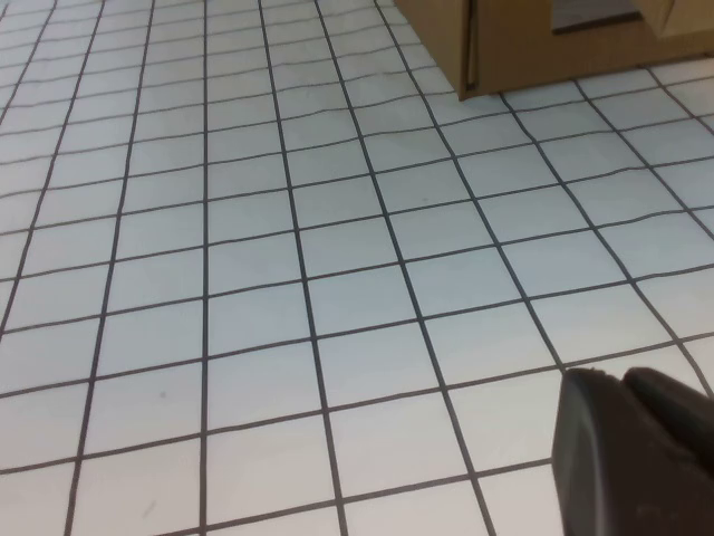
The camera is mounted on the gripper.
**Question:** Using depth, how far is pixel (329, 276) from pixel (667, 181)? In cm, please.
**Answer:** 17.5

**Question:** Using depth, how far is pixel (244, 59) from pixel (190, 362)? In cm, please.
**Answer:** 28.0

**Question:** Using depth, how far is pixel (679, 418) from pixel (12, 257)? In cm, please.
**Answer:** 33.5

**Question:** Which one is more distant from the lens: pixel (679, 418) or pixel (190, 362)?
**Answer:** pixel (190, 362)

